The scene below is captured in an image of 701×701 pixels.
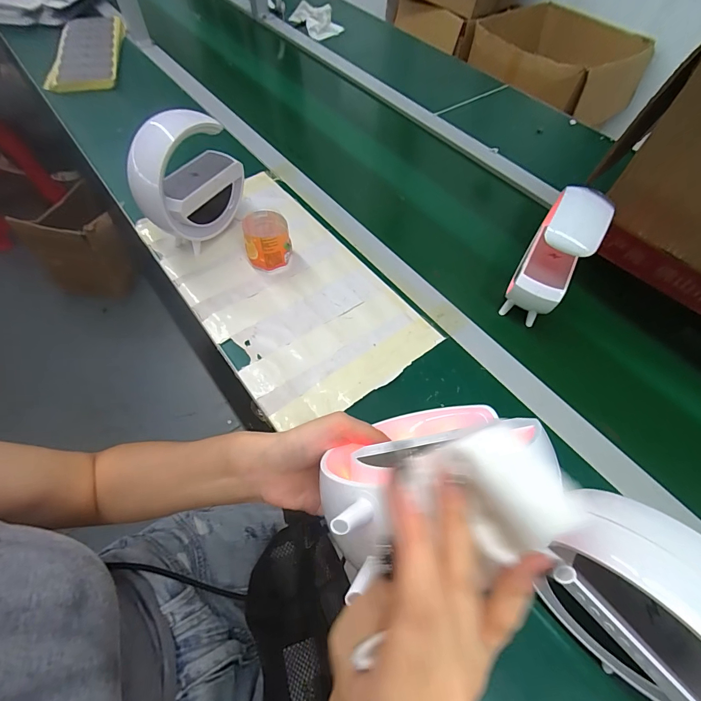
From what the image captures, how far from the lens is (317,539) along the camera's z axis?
46.3cm

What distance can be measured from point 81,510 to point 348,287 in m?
0.380

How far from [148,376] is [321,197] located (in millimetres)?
1040

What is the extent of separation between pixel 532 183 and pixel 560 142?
18.5 centimetres

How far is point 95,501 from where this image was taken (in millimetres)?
335

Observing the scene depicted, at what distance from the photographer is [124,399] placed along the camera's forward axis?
1324mm

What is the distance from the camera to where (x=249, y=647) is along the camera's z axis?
0.435m

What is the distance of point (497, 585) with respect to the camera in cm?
16.2

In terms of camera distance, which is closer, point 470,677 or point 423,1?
point 470,677

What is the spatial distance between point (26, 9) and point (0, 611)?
1.374 m

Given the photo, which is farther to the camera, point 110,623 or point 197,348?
point 197,348

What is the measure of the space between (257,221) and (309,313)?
0.503 ft

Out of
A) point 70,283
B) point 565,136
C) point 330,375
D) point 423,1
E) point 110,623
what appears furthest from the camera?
point 423,1

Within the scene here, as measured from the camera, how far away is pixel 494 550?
0.160 metres

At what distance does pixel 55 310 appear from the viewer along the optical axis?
4.411 feet

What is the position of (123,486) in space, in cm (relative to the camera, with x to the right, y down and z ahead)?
(-20.2, 12.1, 32.9)

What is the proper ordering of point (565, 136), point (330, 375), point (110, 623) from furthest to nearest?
point (565, 136) → point (330, 375) → point (110, 623)

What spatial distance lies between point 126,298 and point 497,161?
4.110 feet

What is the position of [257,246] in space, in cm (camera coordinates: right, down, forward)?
(-12.2, -13.7, 48.7)

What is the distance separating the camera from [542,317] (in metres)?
0.500

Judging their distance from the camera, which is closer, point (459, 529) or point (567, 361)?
point (459, 529)

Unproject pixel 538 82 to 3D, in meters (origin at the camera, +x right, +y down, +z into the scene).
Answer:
(0.700, -0.998, 1.374)

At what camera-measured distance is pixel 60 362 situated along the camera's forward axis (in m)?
1.333
